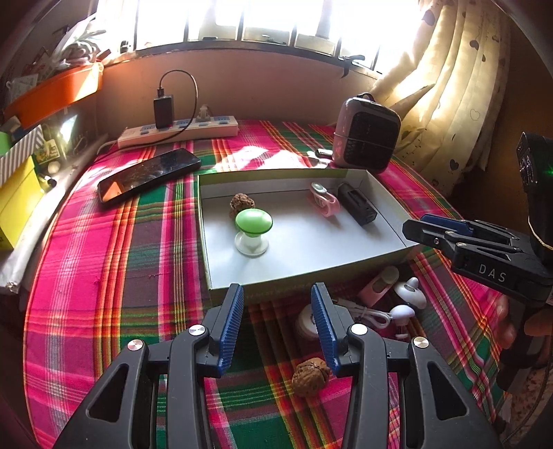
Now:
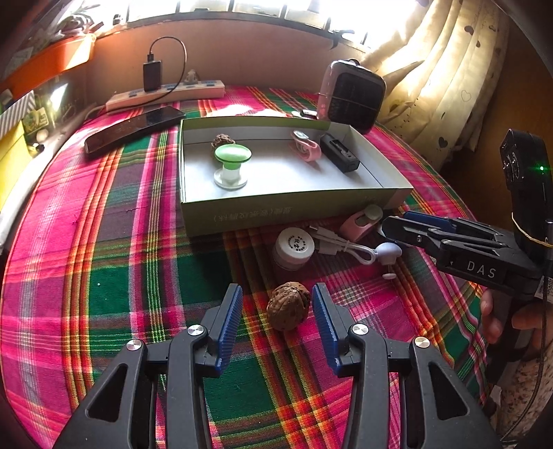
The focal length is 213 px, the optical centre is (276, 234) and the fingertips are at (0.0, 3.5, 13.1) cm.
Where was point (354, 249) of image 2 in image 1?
[370, 315]
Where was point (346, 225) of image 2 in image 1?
[364, 291]
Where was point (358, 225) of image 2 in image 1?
[375, 291]
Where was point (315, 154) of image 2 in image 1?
[334, 209]
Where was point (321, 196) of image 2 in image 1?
[341, 269]
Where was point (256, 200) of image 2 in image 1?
[280, 281]
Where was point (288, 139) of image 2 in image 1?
[306, 190]
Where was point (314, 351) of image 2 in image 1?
[331, 409]
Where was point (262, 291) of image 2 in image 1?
[286, 361]
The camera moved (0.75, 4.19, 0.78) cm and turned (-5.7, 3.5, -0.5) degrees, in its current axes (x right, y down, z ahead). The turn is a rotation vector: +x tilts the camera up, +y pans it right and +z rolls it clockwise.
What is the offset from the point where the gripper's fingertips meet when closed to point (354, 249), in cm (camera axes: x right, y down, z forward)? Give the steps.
Same point in image 1: (370, 315)
Lens distortion: too large to triangulate
Depth ≈ 16.9 cm
Right of the camera ≈ 6.5 cm
Down from the camera ≈ 1.2 cm
Offset = (right, down, depth) - fingertips = (6.5, 1.2, 16.9) - (0.0, 3.5, 13.1) = (6.5, -2.3, 3.8) cm
If I closed now, would that point be between the fingertips? no
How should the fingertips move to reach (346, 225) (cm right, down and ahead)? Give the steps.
Same point in image 1: (364, 291)
Lens distortion: too large to triangulate
Depth ≈ 17.3 cm
Right of the camera ≈ 5.9 cm
Down from the camera ≈ -0.8 cm
Offset = (right, down, depth) - fingertips = (5.9, -0.8, 17.3) - (0.0, 3.5, 13.1) = (5.9, -4.3, 4.2) cm
If I closed now, would that point be between the fingertips? no
